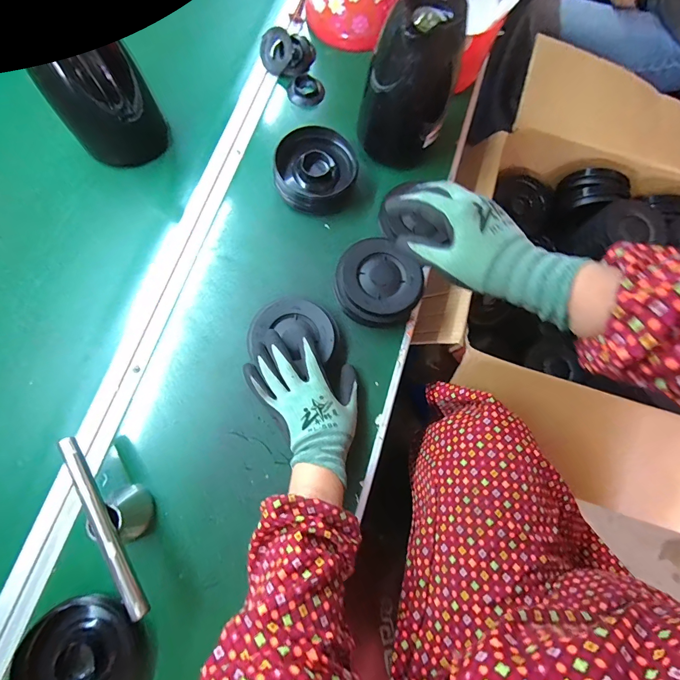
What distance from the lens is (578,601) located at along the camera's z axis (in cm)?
36.4

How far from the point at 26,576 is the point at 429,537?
1.565 feet

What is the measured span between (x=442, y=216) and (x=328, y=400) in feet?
0.796

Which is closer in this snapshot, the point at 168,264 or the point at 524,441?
the point at 524,441

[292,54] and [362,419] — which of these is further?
[292,54]

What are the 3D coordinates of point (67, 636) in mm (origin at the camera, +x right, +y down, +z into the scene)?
(-301, 329, 391)

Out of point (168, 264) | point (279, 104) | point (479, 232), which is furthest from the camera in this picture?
point (279, 104)

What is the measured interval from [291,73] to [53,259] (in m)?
0.488

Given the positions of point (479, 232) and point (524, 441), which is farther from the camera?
point (524, 441)

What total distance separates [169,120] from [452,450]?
0.646 m

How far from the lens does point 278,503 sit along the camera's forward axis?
0.350 meters

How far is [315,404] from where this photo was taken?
430 mm

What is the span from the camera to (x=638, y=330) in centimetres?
24.6

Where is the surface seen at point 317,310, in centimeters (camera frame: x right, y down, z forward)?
(-3.1, -4.1, 48.8)

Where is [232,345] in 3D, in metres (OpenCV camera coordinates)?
(-0.151, 0.007, 0.495)

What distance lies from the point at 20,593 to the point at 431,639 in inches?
18.42

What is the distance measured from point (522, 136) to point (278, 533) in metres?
0.779

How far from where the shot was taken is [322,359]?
47.2cm

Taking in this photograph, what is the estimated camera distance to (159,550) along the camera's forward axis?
428 millimetres

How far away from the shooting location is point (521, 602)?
38.0 centimetres

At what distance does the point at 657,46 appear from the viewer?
0.928m

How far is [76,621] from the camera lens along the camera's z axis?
415 millimetres

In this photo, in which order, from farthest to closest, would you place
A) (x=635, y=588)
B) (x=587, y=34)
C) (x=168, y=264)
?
(x=587, y=34), (x=168, y=264), (x=635, y=588)
